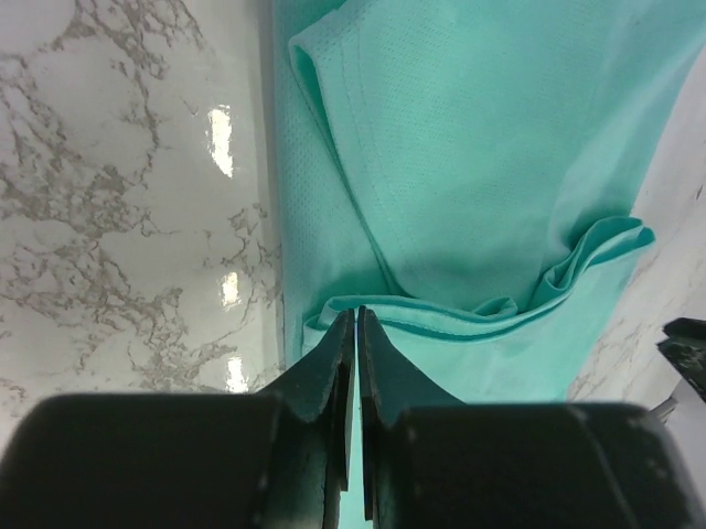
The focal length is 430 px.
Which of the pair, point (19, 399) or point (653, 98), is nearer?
point (19, 399)

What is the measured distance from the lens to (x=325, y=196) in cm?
14.6

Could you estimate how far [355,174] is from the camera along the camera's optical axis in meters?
0.146

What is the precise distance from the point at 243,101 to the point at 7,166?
6.0 cm

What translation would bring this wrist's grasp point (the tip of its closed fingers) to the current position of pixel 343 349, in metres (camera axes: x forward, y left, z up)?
(-0.043, 0.002, -0.002)

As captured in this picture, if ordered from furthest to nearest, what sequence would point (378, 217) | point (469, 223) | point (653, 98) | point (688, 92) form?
point (688, 92) → point (653, 98) → point (469, 223) → point (378, 217)

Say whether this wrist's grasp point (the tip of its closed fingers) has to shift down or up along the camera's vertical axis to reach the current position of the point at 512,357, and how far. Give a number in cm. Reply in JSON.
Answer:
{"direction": "down", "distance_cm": 3.8}

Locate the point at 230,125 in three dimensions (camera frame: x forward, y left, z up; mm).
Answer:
(124, 37, 41)

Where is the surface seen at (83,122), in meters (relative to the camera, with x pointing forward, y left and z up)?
(0.105, 0.068, 0.035)

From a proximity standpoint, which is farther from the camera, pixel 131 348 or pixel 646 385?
pixel 646 385

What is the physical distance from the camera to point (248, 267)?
15.0 centimetres

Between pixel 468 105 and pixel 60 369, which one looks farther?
pixel 468 105

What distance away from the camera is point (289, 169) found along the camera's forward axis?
0.135 meters

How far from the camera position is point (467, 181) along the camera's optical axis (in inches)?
7.00

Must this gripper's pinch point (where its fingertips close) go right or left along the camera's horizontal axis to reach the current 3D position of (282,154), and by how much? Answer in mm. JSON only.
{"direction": "left", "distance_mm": 22}

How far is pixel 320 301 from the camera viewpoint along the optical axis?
16.7cm

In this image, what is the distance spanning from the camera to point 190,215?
0.131 meters

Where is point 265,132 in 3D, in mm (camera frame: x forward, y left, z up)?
(131, 28, 41)

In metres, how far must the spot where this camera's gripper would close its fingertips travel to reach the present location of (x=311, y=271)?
0.024

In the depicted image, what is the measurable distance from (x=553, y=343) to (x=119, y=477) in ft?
0.982

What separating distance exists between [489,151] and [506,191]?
0.024 m

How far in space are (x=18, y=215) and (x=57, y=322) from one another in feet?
0.111

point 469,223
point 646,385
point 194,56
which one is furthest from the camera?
point 646,385

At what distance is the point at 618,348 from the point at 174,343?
15.95 inches

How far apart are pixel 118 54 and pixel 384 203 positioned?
9.2cm

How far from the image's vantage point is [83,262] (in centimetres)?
12.0

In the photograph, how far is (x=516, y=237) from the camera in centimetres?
20.8
